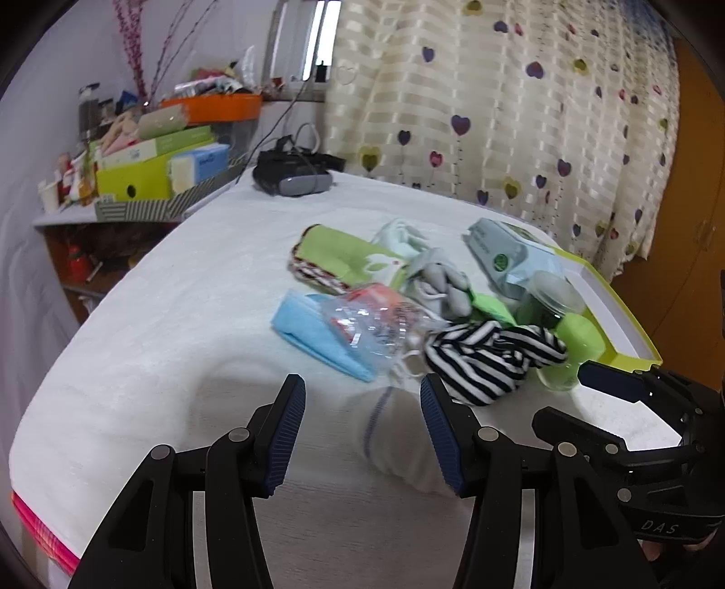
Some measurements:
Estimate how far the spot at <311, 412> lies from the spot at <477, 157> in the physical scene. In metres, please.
0.814
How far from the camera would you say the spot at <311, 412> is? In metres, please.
0.166
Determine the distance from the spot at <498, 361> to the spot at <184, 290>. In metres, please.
0.276
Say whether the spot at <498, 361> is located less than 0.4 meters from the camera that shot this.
Yes
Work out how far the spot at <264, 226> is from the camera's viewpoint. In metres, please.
0.350
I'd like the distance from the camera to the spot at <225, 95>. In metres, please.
0.490
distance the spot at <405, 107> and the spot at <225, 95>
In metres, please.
0.474
